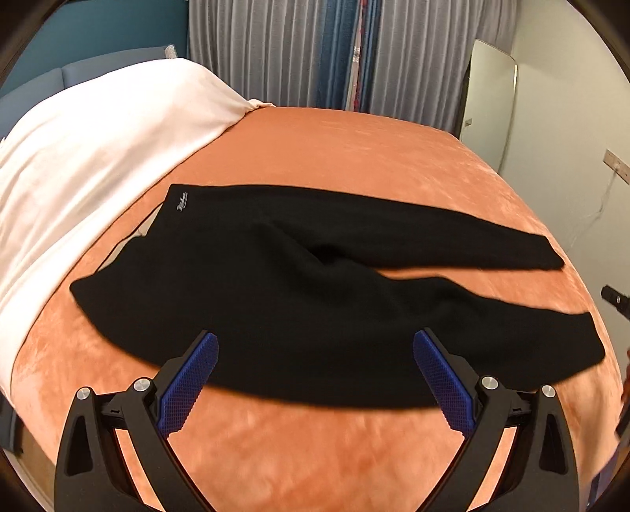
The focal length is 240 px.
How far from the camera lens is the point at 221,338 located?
213 mm

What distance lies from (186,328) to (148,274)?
10.2 cm

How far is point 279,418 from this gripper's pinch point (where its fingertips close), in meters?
0.118

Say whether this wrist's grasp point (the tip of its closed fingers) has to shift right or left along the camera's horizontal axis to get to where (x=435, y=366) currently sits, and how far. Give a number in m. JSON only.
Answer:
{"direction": "right", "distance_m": 0.049}

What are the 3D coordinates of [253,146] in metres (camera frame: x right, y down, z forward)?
(-0.195, -0.371, 0.678)

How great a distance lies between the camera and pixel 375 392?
0.636 ft

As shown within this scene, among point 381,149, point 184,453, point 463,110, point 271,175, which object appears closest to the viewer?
point 184,453

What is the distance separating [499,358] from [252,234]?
0.339m

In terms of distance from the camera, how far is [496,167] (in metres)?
1.689

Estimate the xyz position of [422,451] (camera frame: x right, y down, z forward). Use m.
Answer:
(0.097, 0.169, 0.157)

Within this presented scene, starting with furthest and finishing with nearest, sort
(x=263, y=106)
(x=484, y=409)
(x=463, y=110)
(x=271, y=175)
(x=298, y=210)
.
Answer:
1. (x=463, y=110)
2. (x=263, y=106)
3. (x=271, y=175)
4. (x=298, y=210)
5. (x=484, y=409)

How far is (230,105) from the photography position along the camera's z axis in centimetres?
86.9

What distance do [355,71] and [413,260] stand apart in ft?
6.004

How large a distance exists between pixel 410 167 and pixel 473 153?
2.026 ft

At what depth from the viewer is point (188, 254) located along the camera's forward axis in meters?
0.269

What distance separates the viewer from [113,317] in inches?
8.28

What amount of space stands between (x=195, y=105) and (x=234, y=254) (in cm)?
74.0

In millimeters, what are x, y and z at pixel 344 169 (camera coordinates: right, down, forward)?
(70, -241, 572)

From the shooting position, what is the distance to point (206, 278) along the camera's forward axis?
25.2cm

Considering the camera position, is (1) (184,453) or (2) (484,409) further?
(1) (184,453)

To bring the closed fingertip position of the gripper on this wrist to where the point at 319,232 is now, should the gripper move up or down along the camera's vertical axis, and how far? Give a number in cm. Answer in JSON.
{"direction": "up", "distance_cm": 7.7}

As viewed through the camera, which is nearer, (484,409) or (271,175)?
(484,409)

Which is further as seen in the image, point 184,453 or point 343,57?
point 343,57

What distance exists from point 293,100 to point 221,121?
46.34 inches

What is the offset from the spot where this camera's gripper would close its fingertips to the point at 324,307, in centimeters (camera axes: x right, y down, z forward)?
(0.9, 0.8, 11.2)

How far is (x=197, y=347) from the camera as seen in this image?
0.091m

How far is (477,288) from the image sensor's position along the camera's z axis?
0.294 metres
